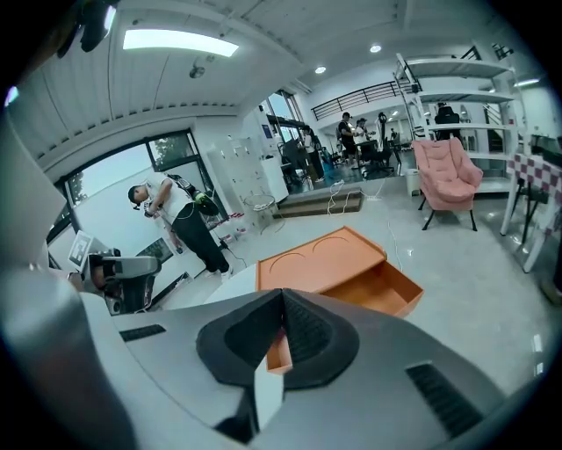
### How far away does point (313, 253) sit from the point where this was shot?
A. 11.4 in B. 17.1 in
A

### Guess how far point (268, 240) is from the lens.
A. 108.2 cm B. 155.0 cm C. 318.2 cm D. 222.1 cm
D

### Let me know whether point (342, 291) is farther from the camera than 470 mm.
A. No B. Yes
A

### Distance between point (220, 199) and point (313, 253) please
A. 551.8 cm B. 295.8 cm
B

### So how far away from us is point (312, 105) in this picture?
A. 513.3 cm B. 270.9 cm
A

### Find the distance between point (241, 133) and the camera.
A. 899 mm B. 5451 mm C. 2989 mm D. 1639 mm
C

